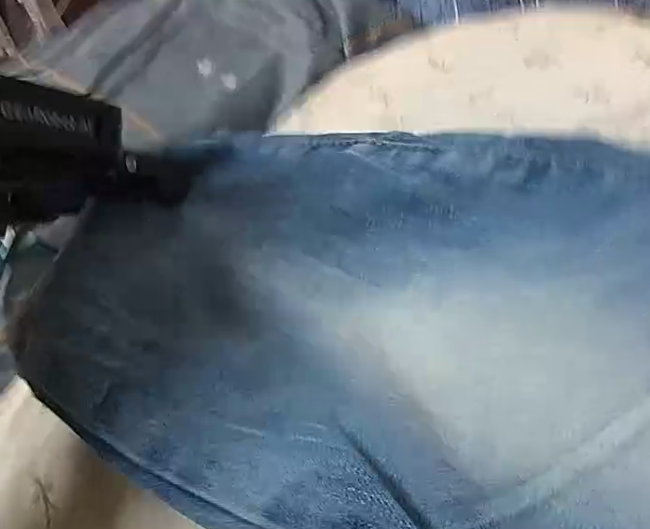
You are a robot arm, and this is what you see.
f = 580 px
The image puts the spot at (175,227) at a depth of 0.244 m.
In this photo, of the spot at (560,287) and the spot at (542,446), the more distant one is the spot at (560,287).
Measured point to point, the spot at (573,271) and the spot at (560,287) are 0.008 m apart.
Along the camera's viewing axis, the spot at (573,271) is 0.165 m out.
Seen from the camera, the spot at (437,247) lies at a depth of 0.194 m.
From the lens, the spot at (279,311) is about 0.197 m away.
